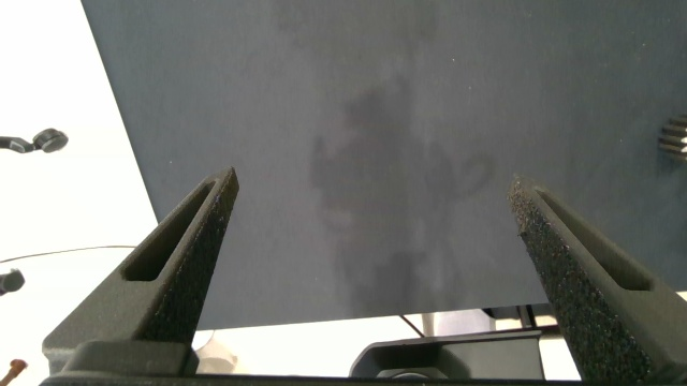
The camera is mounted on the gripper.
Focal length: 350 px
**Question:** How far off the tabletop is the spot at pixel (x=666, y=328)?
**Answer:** 26.6 cm.

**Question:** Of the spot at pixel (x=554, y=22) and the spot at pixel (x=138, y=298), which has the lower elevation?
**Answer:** The spot at pixel (x=554, y=22).

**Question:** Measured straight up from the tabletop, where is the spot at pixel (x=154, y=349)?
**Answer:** 28.2 cm.

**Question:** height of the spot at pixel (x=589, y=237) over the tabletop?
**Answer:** 23.7 cm.

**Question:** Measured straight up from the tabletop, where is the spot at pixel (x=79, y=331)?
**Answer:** 28.0 cm.

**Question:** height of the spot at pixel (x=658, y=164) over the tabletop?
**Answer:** 0.0 cm.

